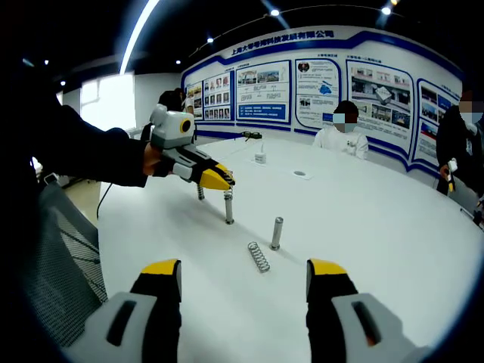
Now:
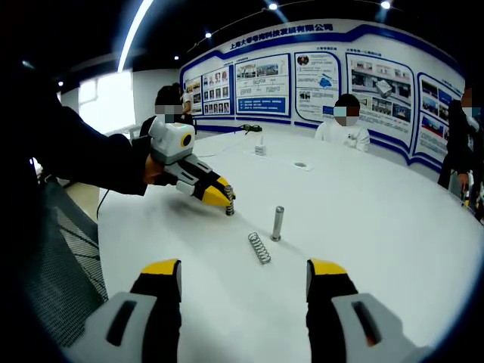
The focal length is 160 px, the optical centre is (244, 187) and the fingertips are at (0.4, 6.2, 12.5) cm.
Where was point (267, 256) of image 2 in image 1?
[266, 264]
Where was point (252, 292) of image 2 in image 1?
[252, 299]
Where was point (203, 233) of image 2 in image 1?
[203, 240]
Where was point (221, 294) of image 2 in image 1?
[221, 300]
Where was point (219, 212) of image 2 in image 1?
[219, 221]
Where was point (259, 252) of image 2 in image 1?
[259, 261]
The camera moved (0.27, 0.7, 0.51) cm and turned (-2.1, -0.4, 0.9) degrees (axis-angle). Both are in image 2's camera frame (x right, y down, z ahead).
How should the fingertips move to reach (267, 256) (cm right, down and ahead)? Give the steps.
Same point in image 1: (266, 264)
Lens distortion: small
Without the rotation = (266, 264) rotated by (2.1, 0.4, -0.9) degrees = (268, 257)
Parallax in x = 268 - 267 = 1 px, too small to triangulate
Estimated depth ~ 19.5 cm
Right of the camera ~ 3.0 cm
Down from the camera ~ 9.1 cm
Offset = (right, down, depth) - fingertips = (3.0, 9.1, 19.5) - (0.4, 6.2, 12.5) = (2.6, 2.9, 7.0) cm
Is that point where the fingertips would close? no
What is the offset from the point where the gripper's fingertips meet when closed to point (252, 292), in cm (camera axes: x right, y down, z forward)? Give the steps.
Same point in image 1: (252, 299)
Lens distortion: too large to triangulate
Estimated depth ~ 15.7 cm
Right of the camera ~ 1.0 cm
Down from the camera ~ 12.3 cm
Offset = (right, down, depth) - fingertips = (1.0, 12.3, 15.7) - (0.4, 6.2, 12.5) = (0.6, 6.1, 3.2) cm
Is that point where the fingertips would close? no
